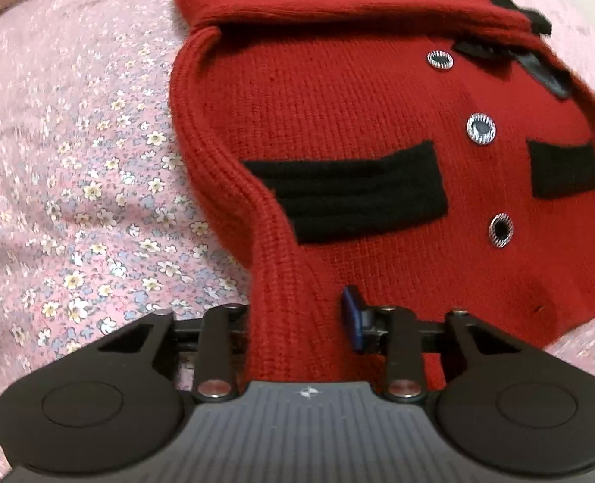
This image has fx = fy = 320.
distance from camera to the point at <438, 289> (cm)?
16.0
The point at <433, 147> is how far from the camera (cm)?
17.3
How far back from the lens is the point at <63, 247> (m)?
0.139
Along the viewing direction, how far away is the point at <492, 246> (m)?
0.173
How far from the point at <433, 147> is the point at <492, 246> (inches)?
2.8
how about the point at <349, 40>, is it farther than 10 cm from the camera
Yes
